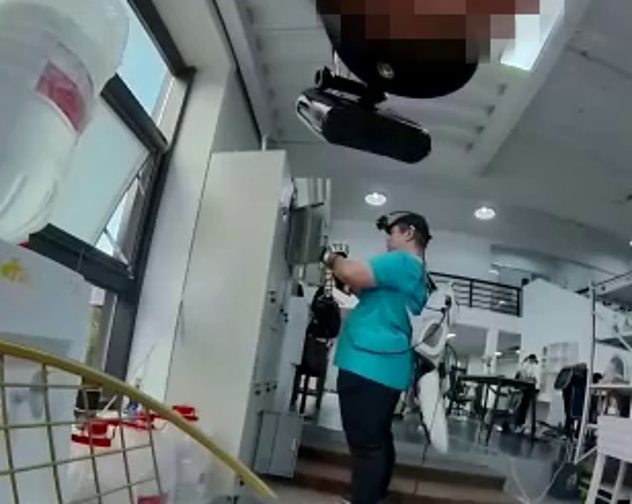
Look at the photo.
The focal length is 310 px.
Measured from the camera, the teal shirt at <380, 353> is 137.7 cm away.
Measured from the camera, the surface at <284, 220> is 170.2 cm away.
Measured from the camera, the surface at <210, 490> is 102.3 cm away.
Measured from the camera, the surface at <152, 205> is 150.9 cm away.
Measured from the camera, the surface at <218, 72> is 186.9 cm away.
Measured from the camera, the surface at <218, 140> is 175.3 cm away.
